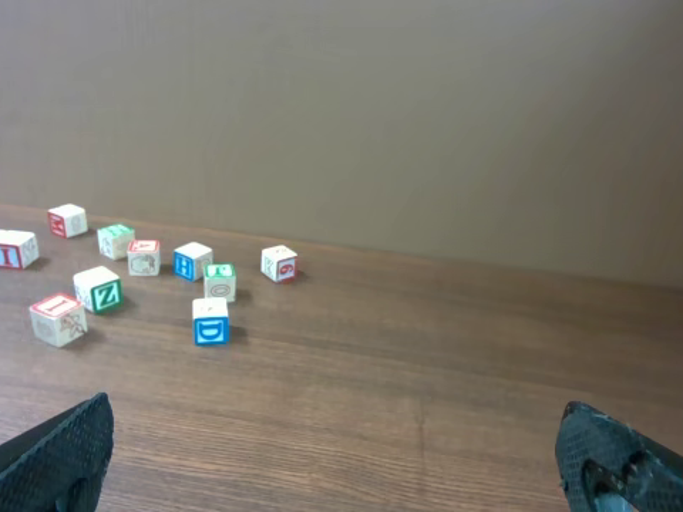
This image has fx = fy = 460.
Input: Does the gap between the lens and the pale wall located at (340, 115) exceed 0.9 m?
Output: no
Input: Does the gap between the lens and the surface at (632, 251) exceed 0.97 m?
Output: no
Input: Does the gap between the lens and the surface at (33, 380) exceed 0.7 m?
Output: no
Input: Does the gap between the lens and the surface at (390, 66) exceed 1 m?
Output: no
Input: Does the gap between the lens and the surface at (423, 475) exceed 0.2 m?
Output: yes
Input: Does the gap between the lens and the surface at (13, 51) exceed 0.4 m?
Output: yes
